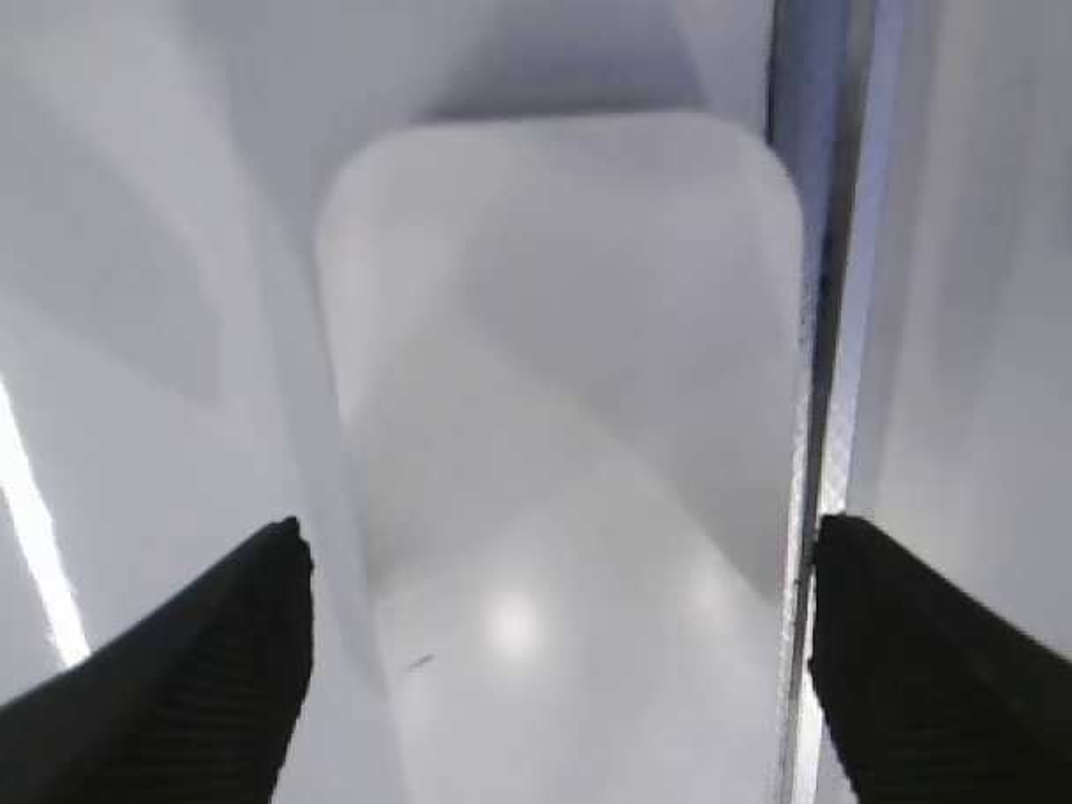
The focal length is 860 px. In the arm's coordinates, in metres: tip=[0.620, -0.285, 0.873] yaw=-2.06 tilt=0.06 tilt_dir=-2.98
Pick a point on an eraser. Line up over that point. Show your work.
Eraser: at (565, 443)
Where the gripper would land: (555, 515)
Offset right in the picture ≈ 0.001 m
Offset up in the picture ≈ 0.012 m
Picture right, in the arm's axes = (cos(yaw), sin(yaw)) = (cos(-2.06), sin(-2.06)) = (-0.470, -0.883)
Picture up, in the arm's axes = (-sin(yaw), cos(yaw)) = (0.883, -0.470)
Move = offset right * picture right + offset up * picture up = 0.001 * (-0.470, -0.883) + 0.012 * (0.883, -0.470) = (0.010, -0.007) m
Goal = tip + move = (0.620, -0.285) + (0.010, -0.007) = (0.630, -0.292) m
Length of the move = sqrt(0.010^2 + (-0.007)^2) = 0.012 m
Lined up to begin with (within 0.02 m)? 0.012 < 0.02, so yes
